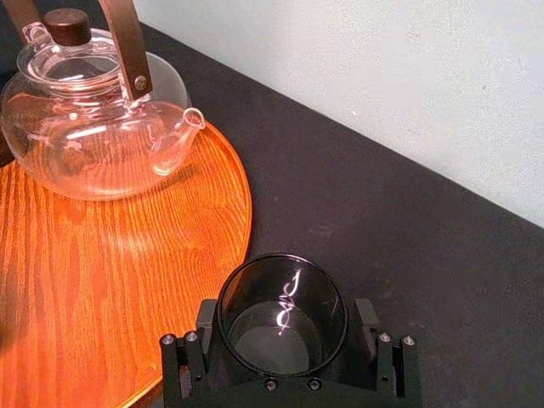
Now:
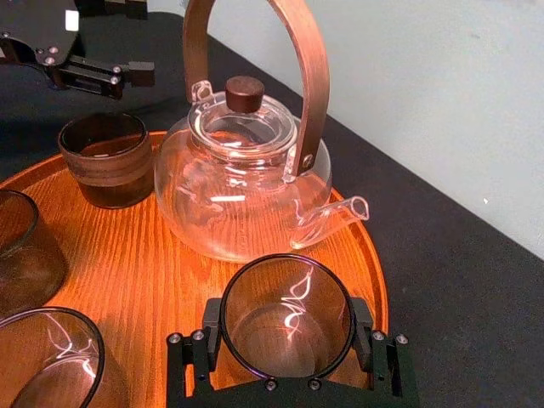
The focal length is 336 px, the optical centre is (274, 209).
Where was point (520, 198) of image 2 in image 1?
[375, 103]
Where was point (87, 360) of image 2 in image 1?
out of view
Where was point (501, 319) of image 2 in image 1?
[360, 208]
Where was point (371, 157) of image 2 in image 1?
[251, 91]
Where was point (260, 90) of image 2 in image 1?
[82, 19]
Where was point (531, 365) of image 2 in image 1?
[382, 238]
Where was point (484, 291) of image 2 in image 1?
[348, 188]
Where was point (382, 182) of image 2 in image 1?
[261, 111]
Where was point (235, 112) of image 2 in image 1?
[64, 46]
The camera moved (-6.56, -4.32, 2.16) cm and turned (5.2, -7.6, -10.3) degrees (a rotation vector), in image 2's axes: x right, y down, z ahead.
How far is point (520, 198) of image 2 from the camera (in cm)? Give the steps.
Match in image 1: (375, 103)
Lens distortion: small
Corrected for the turn = (375, 103) rotated by (-5.2, 7.6, 10.3) degrees = (438, 155)
Shift in x = 438 − 520 = -82 px
Pixels from centre = 438 − 274 = 164 px
Depth = (focal length × move right − pixels from centre × move ahead) / shift = (336 × (-6.56) − 164 × 2.16) / (-82) = (-2204.16 − 354.24) / (-82) = -2558.4 / (-82) = 31.2 cm
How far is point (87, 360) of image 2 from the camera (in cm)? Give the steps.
Match in image 1: out of view, so can't triangulate
Estimated depth ≈ 20.5 cm
